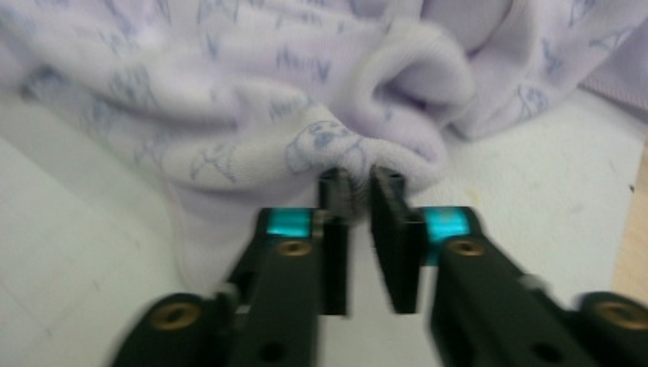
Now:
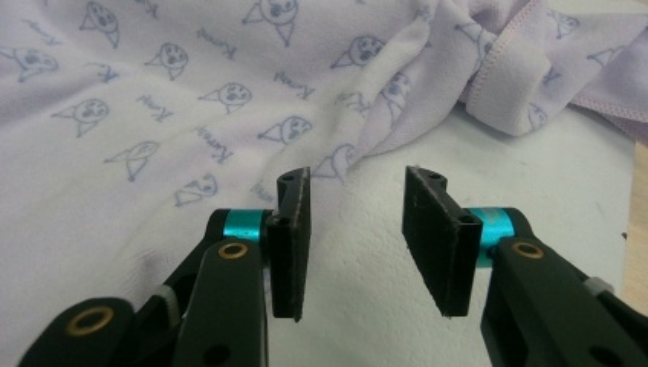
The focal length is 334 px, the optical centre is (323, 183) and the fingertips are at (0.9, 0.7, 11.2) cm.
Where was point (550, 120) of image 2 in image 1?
[555, 104]
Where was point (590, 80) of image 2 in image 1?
[598, 64]
